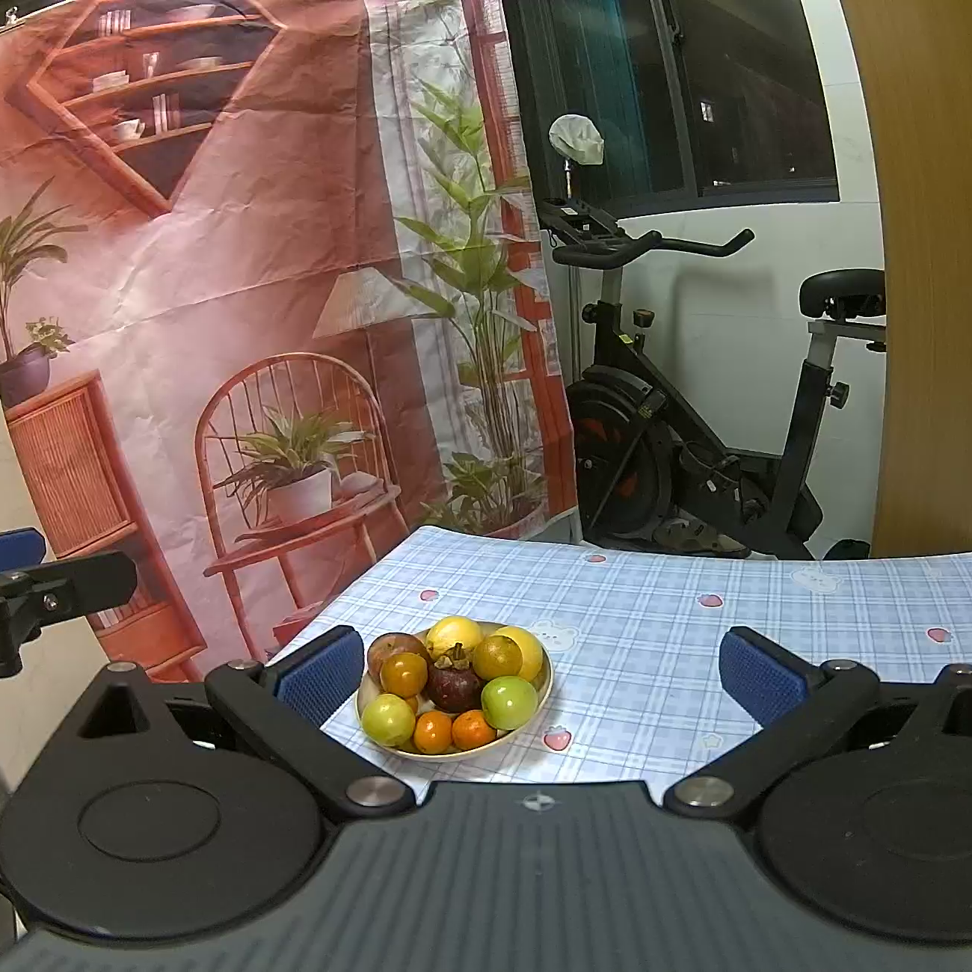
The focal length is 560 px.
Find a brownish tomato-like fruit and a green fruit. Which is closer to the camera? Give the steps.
Brownish tomato-like fruit: at (395, 642), depth ≈ 52.2 cm
Green fruit: at (507, 700), depth ≈ 42.6 cm
Depths: 42.6 < 52.2
Closer: green fruit
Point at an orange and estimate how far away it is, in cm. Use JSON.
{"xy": [469, 730], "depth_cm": 43.5}
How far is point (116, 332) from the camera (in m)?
0.733
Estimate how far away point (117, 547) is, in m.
0.804
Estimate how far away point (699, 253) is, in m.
1.366
